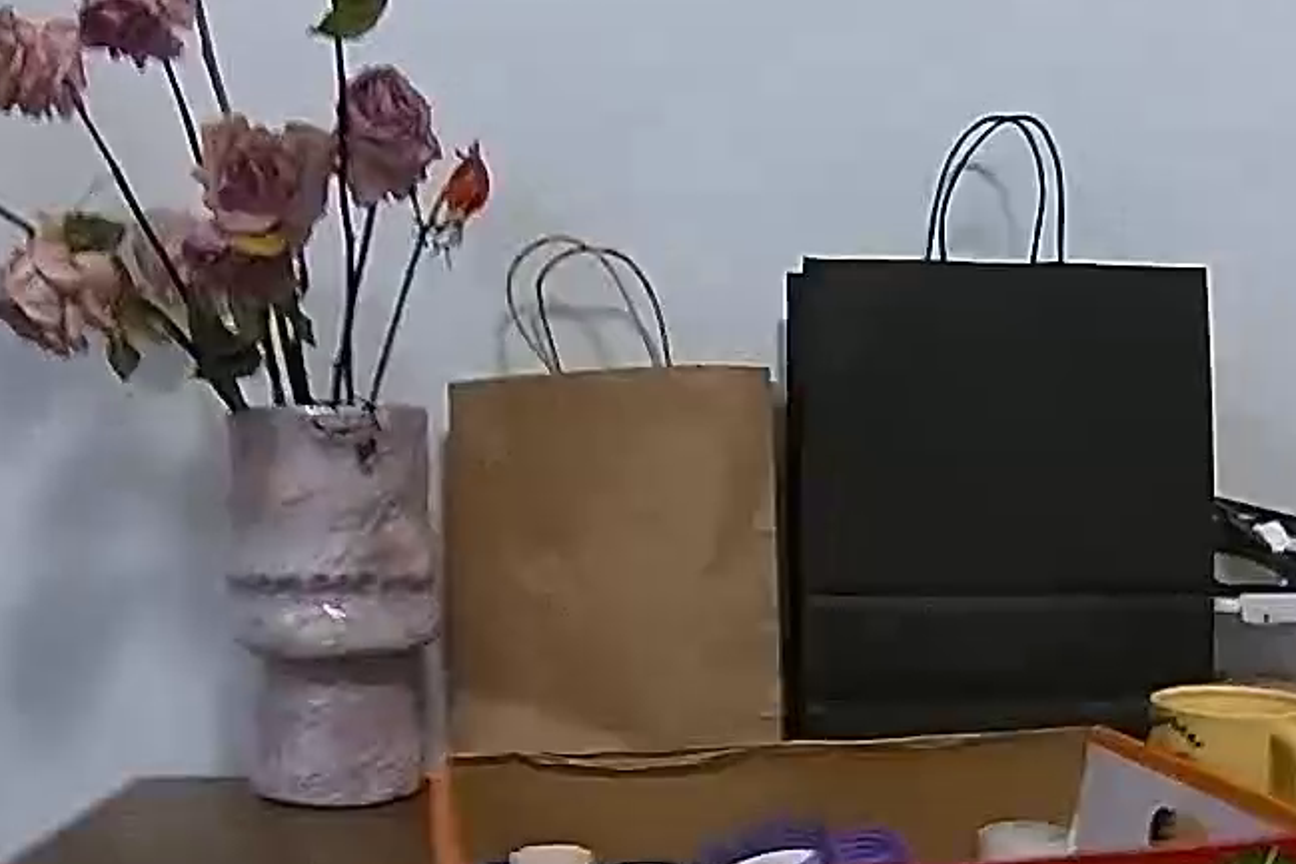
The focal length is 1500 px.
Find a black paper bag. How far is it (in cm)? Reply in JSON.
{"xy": [1003, 531], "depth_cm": 85.6}
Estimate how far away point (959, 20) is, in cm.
93.7
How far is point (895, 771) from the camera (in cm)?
71.6
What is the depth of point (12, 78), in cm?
76.2
